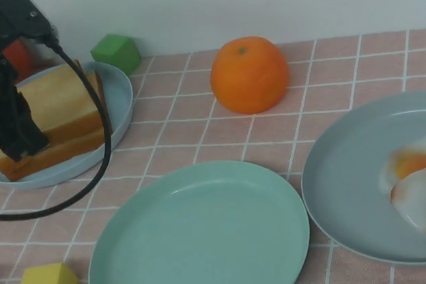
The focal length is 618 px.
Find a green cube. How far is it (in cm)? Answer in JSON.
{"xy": [117, 52], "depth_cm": 69.3}
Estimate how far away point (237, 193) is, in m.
0.551
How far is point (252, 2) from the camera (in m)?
0.646
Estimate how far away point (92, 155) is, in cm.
61.9
